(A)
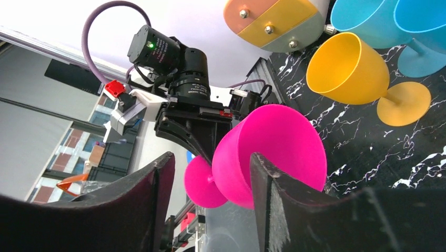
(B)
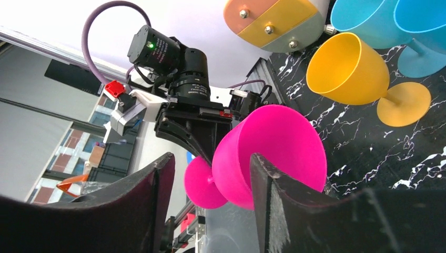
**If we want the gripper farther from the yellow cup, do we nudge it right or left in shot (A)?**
left

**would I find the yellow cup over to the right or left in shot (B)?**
right

